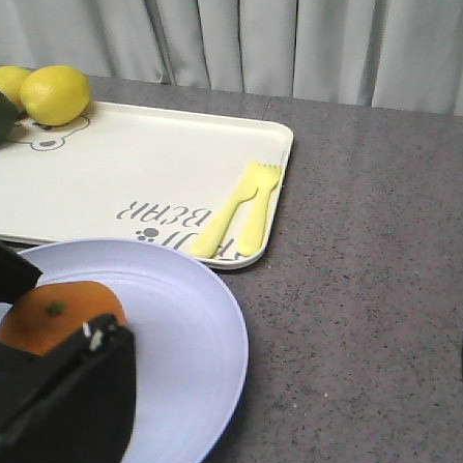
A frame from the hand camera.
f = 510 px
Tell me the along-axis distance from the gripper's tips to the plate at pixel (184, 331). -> 21.3 cm.
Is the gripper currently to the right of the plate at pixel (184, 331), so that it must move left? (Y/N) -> Y.
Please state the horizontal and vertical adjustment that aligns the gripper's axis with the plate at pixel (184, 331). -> Left by 7.6 cm, then down by 14.2 cm.
